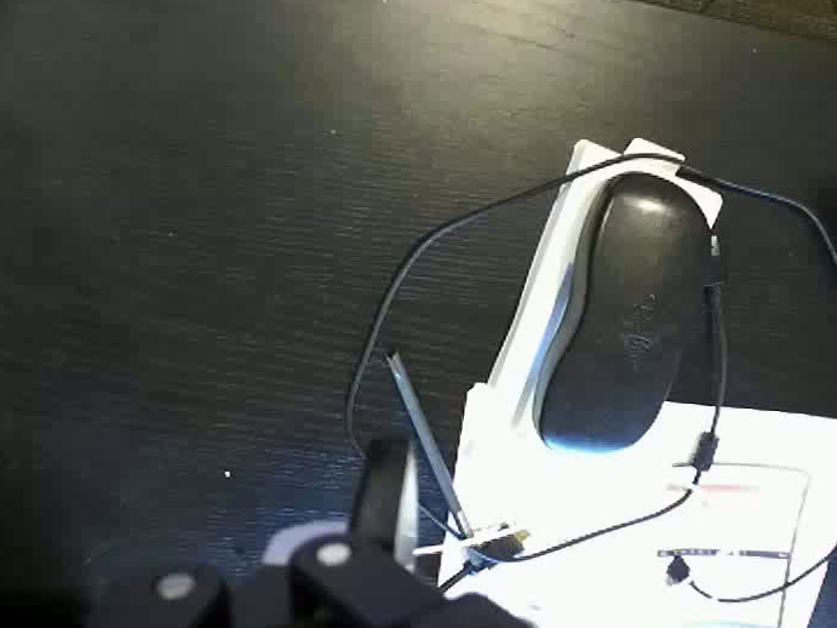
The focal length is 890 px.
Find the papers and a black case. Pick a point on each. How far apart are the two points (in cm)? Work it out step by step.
Papers: pixel (743, 515), depth ≈ 61.9 cm
Black case: pixel (634, 310), depth ≈ 49.6 cm
Difference in the image plane ≈ 16.3 cm
Depth difference = 61.9 - 49.6 = 12.3 cm
Straight-line distance = √(difference in the image plane² + depth difference²) = √(16.3² + 12.3²) = 20.4 cm
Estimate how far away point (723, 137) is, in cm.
54.0
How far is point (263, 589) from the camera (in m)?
0.12
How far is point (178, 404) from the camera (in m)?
0.52
